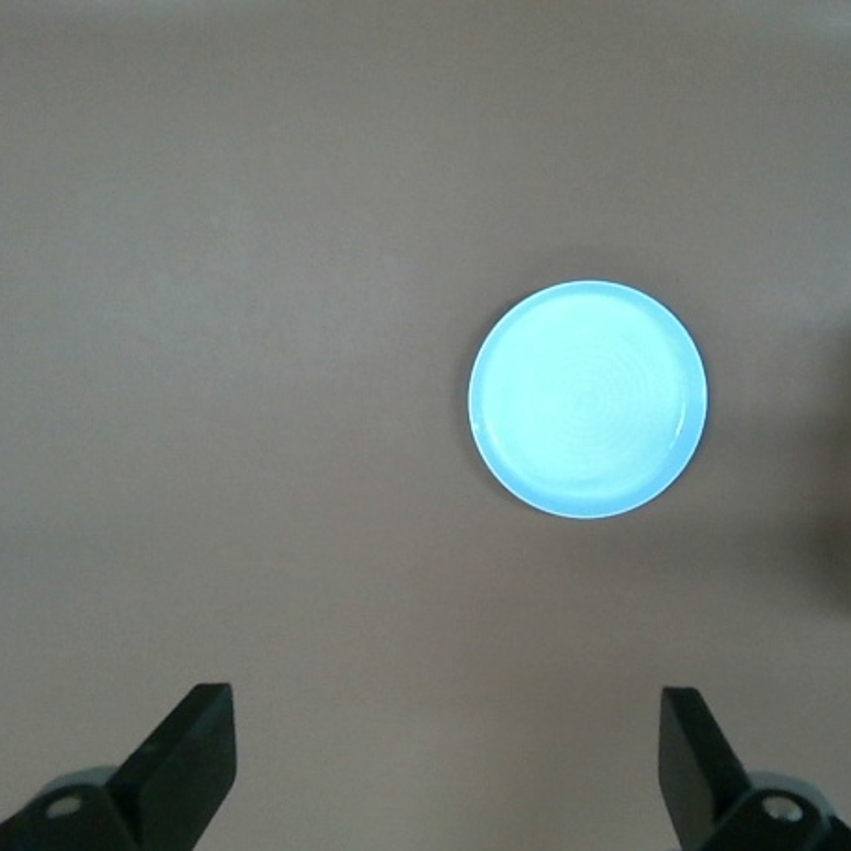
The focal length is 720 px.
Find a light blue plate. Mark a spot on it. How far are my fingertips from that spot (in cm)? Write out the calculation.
Where the fingertips would meet: pixel (446, 727), depth ≈ 16.4 cm
Light blue plate: pixel (587, 380), depth ≈ 57.6 cm
Ahead = object depth - fingertip depth = 57.6 - 16.4 = 41.2 cm
Right of the fingertips ≈ 8.7 cm
Down from the fingertips ≈ -12.1 cm
Straight-line distance = √(ahead² + right² + down²) = √(41.2² + 8.7² + (-12.1)²) = 43.8 cm
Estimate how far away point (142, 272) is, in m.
0.579
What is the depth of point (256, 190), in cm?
56.9
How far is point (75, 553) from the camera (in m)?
0.611
